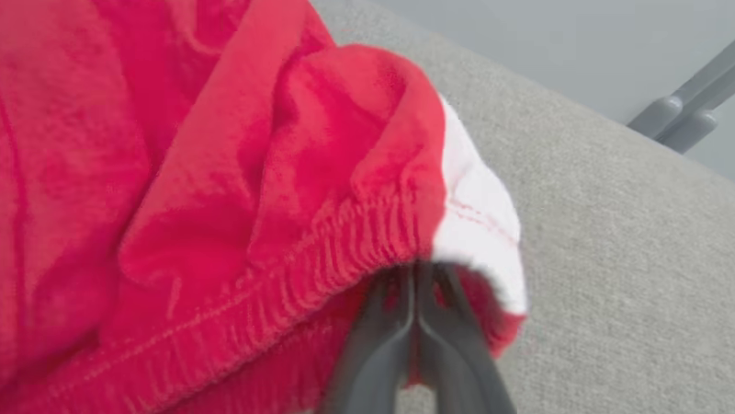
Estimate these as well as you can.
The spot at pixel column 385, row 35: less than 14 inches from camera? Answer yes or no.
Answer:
yes
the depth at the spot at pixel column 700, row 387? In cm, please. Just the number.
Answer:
16.4
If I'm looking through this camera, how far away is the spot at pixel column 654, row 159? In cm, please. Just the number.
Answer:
24.8
